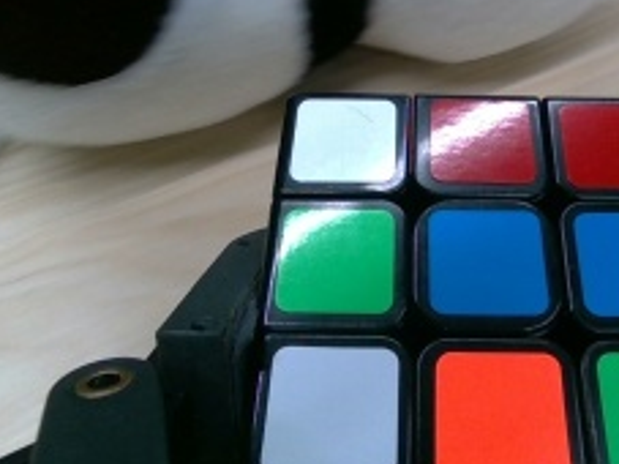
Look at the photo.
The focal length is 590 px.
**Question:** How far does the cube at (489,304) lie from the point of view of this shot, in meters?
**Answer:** It's 0.064 m away.

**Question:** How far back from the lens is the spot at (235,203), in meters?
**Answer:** Depth: 0.179 m.

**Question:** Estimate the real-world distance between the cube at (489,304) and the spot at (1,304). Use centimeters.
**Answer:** 14.3 cm

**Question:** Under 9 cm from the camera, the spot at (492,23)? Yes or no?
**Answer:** No

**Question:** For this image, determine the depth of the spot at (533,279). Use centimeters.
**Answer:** Looks like 6.5 cm.

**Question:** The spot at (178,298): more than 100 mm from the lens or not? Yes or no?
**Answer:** Yes

